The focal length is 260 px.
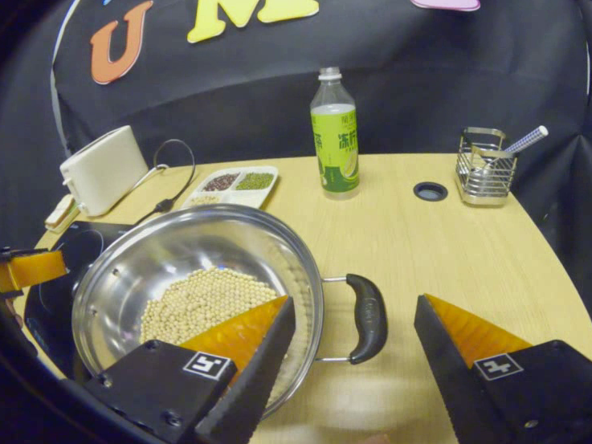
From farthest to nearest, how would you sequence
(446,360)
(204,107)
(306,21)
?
(204,107) → (306,21) → (446,360)

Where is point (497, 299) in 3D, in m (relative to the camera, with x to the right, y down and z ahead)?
(0.196, 0.097, 0.193)

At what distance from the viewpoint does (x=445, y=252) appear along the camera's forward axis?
264 mm

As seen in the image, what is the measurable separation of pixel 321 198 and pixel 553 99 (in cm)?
69.3

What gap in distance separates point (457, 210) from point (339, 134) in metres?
0.21

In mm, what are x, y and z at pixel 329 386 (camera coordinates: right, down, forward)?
(18, 159, 178)

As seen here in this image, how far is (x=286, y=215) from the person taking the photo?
39.0cm

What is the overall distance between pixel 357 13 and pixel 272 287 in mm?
634

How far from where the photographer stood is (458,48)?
0.38 metres

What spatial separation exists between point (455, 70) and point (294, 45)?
39.2 cm

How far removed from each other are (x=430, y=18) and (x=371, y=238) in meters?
0.57

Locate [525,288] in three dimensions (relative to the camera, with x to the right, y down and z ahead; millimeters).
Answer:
(236, 91, 187)

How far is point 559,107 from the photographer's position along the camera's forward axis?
1.128 ft

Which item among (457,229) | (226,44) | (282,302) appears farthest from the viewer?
(226,44)

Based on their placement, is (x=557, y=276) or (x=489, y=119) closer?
(x=557, y=276)

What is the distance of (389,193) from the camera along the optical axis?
0.38 m

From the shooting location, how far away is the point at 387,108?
53.2cm

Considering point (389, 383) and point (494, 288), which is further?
point (494, 288)

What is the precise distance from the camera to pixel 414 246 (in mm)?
286

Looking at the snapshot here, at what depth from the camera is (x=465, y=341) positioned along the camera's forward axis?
0.08 m

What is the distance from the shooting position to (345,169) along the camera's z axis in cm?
35.7

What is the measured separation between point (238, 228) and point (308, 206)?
141 millimetres
